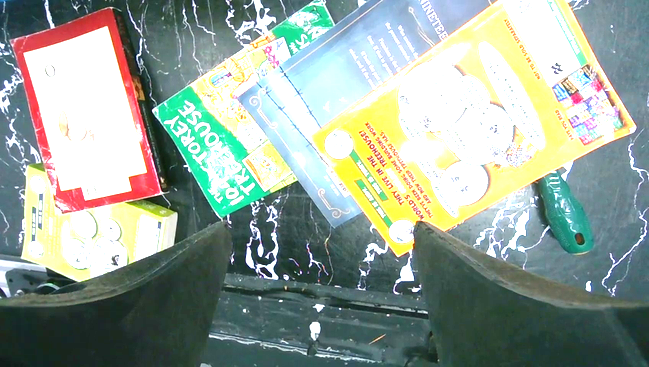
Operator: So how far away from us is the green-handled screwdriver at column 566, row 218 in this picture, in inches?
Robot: 10.9 inches.
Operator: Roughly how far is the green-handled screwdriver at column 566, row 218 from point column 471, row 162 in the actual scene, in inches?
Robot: 4.0 inches.
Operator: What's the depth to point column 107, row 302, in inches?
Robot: 2.6 inches.
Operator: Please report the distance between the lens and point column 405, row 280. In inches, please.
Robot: 13.8 inches.
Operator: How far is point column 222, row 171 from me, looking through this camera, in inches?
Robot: 13.4 inches.
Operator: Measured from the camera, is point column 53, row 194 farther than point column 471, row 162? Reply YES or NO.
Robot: YES.
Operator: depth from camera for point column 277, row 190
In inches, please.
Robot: 14.1 inches.
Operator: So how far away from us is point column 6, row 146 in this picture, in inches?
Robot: 17.1 inches.
